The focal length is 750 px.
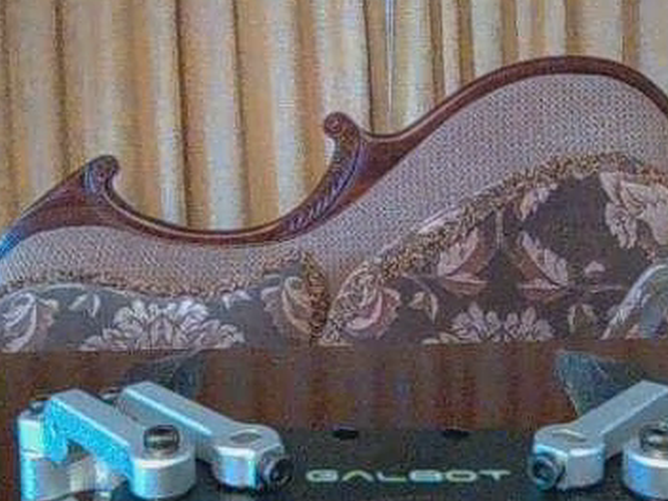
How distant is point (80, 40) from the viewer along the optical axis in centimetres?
220.1

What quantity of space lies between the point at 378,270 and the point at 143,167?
107.3 centimetres

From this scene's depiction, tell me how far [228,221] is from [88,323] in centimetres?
83.8

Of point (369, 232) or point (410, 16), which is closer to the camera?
point (369, 232)

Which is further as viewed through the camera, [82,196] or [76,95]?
[76,95]

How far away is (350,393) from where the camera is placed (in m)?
0.47

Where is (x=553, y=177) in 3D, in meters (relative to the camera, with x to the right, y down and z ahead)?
(0.427, -0.144, 1.435)

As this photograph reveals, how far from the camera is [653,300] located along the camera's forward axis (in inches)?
43.63

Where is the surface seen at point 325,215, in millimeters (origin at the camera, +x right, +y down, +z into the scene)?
(-19, -84, 1727)

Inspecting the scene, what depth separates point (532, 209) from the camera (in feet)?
4.69

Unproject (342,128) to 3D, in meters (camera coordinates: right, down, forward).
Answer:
(0.020, -0.286, 1.709)

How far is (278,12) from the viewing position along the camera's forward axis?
2.15m

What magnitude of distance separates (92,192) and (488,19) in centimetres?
123.7

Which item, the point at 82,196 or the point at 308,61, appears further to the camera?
the point at 308,61

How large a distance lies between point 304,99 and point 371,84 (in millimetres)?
204

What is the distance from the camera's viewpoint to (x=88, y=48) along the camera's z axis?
220.2cm

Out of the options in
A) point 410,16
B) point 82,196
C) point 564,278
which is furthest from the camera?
point 410,16

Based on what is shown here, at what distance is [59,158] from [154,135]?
0.31 m

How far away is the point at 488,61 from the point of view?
7.139 ft

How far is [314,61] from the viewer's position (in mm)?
2177

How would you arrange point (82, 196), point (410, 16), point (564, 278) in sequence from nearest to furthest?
point (564, 278)
point (82, 196)
point (410, 16)

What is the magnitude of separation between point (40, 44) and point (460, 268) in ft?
4.97

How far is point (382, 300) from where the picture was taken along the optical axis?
1.45m
